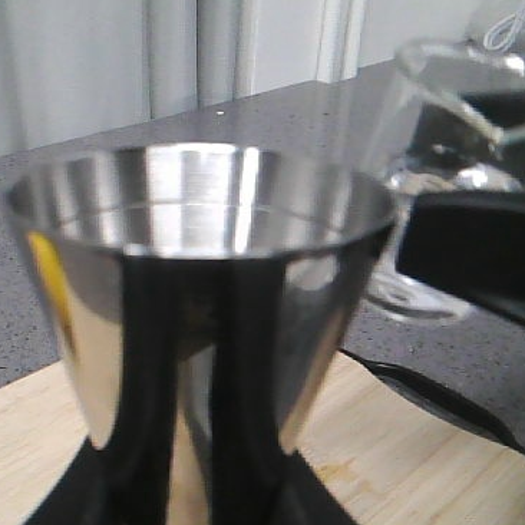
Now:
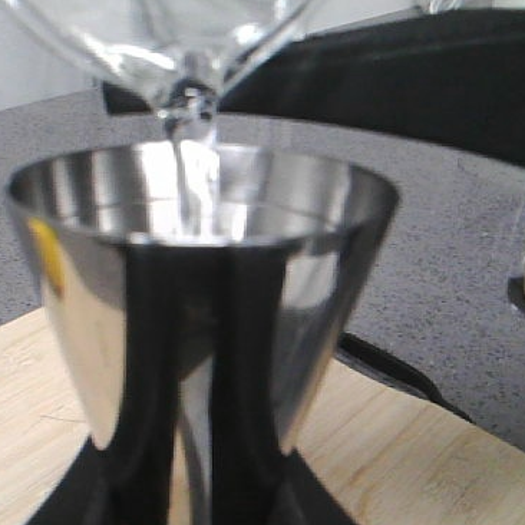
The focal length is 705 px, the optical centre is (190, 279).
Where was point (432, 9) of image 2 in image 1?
[486, 43]
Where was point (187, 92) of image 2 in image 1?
moved
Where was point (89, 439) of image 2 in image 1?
on the gripper
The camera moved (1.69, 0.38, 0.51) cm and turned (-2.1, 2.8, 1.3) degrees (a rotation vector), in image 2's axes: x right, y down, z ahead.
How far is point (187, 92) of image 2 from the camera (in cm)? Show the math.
In image 1: it moved, so can't triangulate
Estimated depth ≈ 9.2 cm
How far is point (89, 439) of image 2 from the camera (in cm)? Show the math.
In image 1: it moves with the camera, so can't triangulate
Estimated depth ≈ 10.5 cm
